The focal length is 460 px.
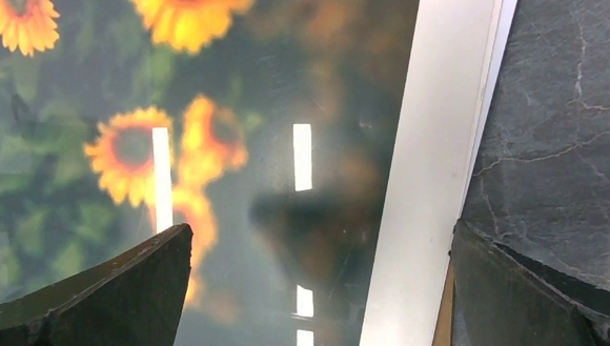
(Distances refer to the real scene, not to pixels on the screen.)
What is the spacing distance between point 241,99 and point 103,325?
0.10 metres

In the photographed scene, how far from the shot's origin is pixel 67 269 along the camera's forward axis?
0.21 metres

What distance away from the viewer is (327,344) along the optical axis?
17.0 centimetres

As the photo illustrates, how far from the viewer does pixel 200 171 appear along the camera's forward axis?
7.19 inches

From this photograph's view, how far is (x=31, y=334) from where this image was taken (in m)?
0.07

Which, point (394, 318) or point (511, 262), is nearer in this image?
point (511, 262)

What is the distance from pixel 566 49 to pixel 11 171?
239 millimetres

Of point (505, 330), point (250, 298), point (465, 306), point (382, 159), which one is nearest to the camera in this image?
point (505, 330)

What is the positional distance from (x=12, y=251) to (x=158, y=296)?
151 mm

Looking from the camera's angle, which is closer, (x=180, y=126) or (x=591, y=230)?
(x=591, y=230)

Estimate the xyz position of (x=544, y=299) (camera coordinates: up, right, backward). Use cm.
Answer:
(-2.4, 4.6, -8.4)

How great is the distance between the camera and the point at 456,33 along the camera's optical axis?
143 millimetres

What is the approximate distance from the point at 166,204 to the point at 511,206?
5.21 inches

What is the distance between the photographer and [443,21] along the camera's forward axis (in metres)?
0.14

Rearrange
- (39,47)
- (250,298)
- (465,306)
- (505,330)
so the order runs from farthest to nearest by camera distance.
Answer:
(39,47) > (250,298) > (465,306) > (505,330)

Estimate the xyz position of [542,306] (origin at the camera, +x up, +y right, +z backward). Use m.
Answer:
(-0.026, 0.046, -0.084)

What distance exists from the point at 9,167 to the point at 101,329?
0.555ft

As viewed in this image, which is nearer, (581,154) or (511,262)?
(511,262)

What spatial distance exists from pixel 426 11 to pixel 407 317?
10.4cm

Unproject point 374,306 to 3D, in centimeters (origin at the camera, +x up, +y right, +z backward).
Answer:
(-4.8, 2.5, -16.2)

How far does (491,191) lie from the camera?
145 millimetres

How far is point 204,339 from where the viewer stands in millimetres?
190

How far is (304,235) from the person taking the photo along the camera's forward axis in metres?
0.17
